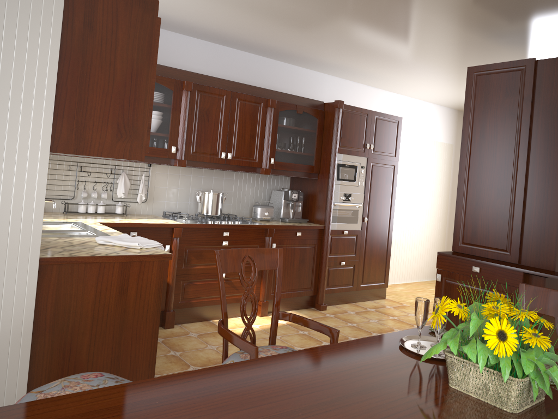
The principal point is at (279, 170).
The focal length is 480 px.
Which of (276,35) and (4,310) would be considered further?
(276,35)

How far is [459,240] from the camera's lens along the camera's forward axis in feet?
11.8

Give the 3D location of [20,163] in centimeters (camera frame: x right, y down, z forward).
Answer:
(-99, -3, 185)

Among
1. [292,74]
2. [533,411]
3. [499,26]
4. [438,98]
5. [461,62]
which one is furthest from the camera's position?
[438,98]

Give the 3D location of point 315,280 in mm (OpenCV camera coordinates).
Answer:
(351, 1058, 4670)

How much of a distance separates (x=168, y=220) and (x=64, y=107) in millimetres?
1950

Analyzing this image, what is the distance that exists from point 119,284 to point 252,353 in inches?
37.1

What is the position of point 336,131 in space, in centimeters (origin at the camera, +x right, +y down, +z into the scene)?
(56, -38, 466)

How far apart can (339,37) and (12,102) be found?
9.20 ft

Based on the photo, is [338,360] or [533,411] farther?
[338,360]

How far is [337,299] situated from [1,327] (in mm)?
3545

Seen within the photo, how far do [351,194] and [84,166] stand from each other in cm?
255

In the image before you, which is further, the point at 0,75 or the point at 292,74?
the point at 292,74

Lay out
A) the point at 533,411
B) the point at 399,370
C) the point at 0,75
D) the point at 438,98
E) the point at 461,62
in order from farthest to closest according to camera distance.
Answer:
1. the point at 438,98
2. the point at 461,62
3. the point at 0,75
4. the point at 399,370
5. the point at 533,411

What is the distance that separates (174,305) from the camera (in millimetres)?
3780

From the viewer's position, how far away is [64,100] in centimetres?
208

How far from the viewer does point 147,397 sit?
1004mm

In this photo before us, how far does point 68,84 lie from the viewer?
82.1 inches

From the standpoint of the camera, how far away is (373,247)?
5161 mm

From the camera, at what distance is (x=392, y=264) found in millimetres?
6252

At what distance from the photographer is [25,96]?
1849 millimetres

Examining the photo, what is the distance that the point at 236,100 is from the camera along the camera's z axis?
418cm

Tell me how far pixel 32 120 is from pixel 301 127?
9.86 feet
